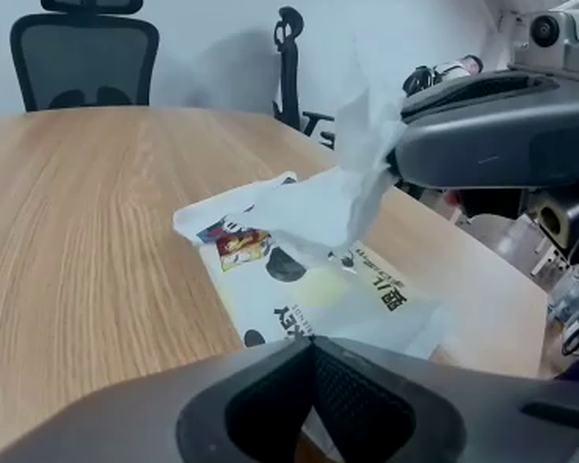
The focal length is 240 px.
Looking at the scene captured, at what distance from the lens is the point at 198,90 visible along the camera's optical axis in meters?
1.170

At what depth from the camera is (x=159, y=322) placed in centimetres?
11.1

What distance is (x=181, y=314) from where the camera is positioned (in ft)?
0.389

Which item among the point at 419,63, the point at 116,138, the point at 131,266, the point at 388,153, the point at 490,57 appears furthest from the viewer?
the point at 490,57

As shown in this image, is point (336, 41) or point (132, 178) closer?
point (132, 178)

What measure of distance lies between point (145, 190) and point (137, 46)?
2.880 feet

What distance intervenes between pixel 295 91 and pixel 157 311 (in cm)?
128.1

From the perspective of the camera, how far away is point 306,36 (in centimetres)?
124.9

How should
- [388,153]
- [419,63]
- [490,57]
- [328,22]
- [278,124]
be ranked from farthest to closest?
[490,57] → [419,63] → [328,22] → [278,124] → [388,153]

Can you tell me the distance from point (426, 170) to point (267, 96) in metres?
1.576

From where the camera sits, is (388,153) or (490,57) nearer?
(388,153)

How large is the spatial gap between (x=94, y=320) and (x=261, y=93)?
1557 mm

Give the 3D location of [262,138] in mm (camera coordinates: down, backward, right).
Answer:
(-184, -450, -54)

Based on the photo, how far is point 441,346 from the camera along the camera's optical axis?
0.130 metres

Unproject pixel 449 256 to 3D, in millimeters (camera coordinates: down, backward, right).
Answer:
(29, -229, 176)

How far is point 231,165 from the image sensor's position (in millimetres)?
300

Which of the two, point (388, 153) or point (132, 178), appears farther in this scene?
point (132, 178)

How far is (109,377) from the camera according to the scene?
0.082 meters

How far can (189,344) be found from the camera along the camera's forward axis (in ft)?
0.348

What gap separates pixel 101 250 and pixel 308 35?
1701 millimetres

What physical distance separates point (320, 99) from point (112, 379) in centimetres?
186.3

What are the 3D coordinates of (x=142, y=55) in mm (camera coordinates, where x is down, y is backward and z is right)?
(-643, -677, -556)

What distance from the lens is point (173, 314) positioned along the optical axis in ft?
0.384
